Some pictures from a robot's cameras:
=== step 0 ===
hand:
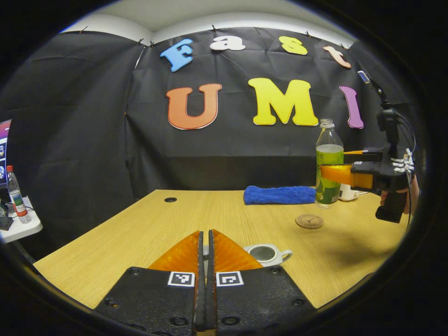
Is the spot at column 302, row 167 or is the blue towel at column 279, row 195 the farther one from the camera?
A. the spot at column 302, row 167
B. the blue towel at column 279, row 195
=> A.
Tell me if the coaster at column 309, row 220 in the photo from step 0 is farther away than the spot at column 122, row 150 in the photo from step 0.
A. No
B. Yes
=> A.
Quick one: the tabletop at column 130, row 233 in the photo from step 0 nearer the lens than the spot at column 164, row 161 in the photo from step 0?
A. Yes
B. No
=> A.
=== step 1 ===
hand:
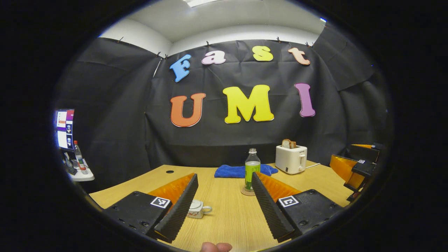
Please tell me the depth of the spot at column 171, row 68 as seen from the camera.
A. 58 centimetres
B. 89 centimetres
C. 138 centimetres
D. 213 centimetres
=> B.
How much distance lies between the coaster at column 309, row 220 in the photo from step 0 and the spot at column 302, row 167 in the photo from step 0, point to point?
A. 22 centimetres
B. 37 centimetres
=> B.
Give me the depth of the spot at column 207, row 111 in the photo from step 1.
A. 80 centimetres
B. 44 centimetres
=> A.
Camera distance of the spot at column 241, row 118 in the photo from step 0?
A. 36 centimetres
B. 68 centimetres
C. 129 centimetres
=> B.
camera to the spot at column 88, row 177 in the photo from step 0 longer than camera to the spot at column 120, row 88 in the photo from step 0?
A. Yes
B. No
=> B.
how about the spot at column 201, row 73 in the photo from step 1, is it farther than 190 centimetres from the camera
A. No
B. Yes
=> A.
